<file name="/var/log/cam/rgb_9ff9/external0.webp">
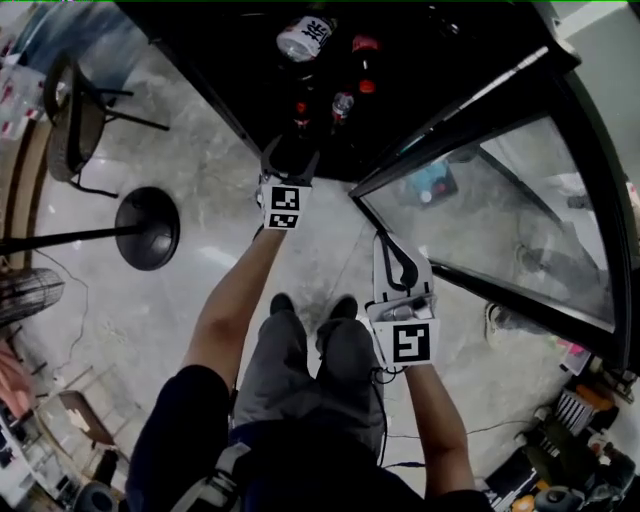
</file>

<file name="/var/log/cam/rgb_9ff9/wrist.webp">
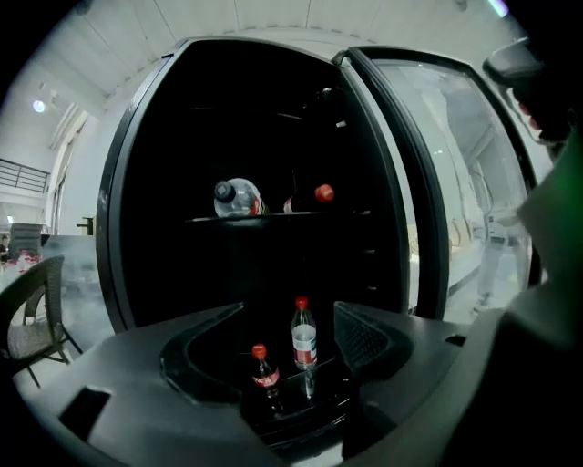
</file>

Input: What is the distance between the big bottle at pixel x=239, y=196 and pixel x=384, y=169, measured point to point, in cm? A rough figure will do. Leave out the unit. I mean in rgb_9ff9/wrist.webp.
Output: 25
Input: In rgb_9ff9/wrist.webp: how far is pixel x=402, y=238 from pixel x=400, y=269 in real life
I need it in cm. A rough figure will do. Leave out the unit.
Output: 5
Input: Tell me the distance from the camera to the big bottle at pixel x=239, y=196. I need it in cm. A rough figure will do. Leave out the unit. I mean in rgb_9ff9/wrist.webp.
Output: 23
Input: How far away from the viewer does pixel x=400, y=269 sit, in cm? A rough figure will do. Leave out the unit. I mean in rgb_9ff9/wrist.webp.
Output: 18
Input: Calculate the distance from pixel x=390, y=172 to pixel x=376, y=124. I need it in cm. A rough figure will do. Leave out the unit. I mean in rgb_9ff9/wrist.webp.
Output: 10
